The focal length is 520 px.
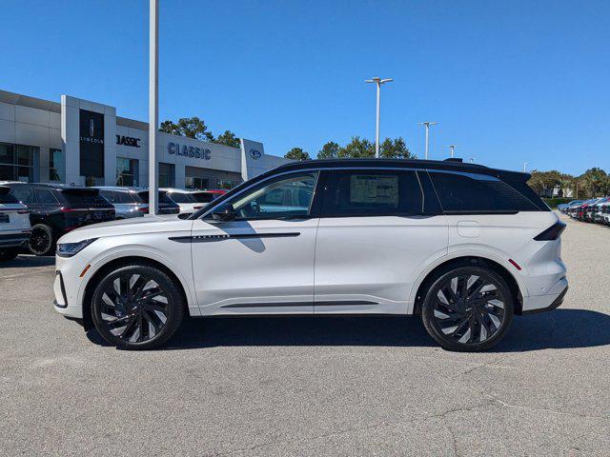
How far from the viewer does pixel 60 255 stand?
4992 mm

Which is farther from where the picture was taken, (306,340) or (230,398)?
(306,340)

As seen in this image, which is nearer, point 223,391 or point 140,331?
point 223,391

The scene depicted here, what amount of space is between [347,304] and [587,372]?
2.13m

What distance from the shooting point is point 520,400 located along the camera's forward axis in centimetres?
384

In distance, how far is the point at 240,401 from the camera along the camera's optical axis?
3799 mm

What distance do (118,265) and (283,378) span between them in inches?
77.0

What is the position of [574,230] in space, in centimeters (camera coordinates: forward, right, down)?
(2398, 1249, 11)

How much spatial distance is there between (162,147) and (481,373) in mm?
35489

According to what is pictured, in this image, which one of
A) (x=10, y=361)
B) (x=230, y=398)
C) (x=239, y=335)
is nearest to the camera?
(x=230, y=398)

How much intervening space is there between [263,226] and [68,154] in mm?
25683

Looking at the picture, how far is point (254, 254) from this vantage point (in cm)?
482

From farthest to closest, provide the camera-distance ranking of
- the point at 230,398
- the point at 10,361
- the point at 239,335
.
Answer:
the point at 239,335 > the point at 10,361 > the point at 230,398

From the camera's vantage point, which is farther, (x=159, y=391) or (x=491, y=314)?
(x=491, y=314)

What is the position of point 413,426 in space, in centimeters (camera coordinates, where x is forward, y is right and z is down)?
(340, 71, 130)

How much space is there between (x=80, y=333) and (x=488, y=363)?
4.15 m

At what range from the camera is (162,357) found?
4.76 meters

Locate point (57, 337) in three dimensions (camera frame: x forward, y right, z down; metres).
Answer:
(5.41, -2.59, 1.14)

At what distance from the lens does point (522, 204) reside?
502cm

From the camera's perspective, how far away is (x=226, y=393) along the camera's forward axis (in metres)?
3.94

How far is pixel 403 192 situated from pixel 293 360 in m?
1.91

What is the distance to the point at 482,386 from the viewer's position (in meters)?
4.11

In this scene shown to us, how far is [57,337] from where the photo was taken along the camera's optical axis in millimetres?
5410
